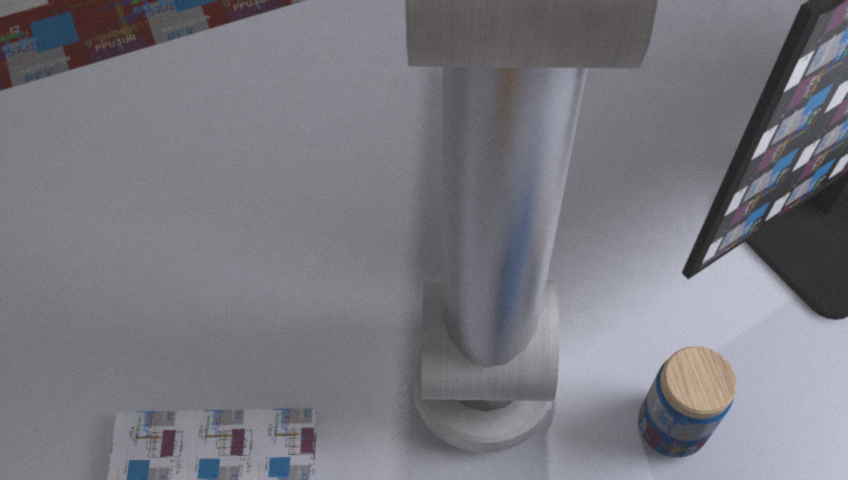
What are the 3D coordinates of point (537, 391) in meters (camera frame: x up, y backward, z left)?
(-0.121, -0.792, -0.091)

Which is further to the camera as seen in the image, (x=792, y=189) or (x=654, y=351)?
(x=654, y=351)

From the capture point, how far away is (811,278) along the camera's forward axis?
0.951 metres

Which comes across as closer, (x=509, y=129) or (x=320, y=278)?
(x=509, y=129)

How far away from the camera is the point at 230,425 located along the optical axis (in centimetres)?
88.0

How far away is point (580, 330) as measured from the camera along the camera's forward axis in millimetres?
938

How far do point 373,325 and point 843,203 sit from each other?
0.486m

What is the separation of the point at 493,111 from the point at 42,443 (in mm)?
596

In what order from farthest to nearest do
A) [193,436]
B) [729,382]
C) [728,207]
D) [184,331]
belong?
[184,331], [193,436], [729,382], [728,207]

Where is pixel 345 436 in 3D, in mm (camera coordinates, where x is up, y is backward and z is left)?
(-177, -889, 71)

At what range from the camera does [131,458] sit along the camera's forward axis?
0.866 metres

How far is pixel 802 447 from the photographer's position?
2.881 ft

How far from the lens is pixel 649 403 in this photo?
838 millimetres

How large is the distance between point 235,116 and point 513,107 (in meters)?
0.630

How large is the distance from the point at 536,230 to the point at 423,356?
204 mm

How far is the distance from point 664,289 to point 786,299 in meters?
0.116

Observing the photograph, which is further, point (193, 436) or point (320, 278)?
point (320, 278)

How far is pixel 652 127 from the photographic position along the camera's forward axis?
105.6 centimetres

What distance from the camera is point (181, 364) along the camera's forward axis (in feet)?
3.040

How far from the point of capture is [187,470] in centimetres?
86.0

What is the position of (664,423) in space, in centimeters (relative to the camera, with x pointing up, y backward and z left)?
(-15.2, -82.1, -20.0)

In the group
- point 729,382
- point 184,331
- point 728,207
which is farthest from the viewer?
point 184,331

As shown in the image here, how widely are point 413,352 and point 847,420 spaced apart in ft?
1.303
